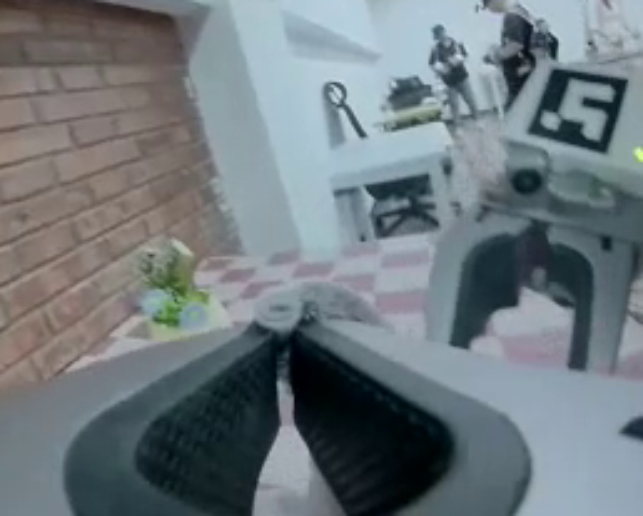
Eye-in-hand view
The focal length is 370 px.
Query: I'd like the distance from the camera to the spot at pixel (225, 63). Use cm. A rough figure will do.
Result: 94 centimeters
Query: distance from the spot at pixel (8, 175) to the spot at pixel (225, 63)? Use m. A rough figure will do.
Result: 0.68 meters
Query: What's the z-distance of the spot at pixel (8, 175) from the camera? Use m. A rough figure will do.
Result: 0.49 meters
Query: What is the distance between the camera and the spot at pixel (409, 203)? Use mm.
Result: 2740 millimeters
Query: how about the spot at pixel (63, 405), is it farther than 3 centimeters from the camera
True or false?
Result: True
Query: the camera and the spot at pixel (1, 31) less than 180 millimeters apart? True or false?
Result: False
